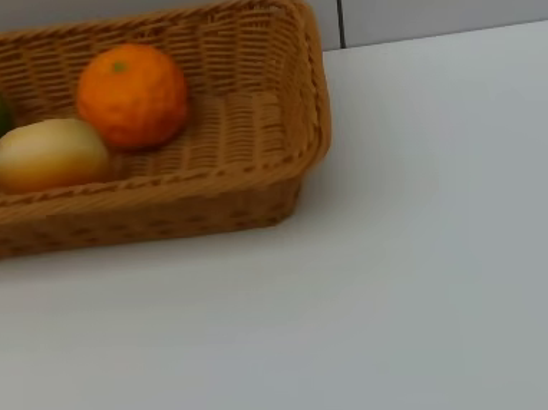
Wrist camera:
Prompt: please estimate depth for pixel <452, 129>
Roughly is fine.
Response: roughly 24 inches

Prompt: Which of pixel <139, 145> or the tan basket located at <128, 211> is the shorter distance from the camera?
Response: the tan basket located at <128, 211>

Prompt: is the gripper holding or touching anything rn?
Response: Nothing visible, no gripper in view

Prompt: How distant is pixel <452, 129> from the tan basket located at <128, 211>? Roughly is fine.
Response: roughly 9 inches

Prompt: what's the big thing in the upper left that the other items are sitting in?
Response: It's a brown woven basket.

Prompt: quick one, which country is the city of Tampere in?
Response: Finland

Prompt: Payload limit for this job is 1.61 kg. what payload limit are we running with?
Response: The payload limit is 1.61 kg.

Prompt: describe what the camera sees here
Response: A brown woven basket with an orange citrus fruit, a pale yellowish rounded item and part of something dark green sits on a plain white surface.

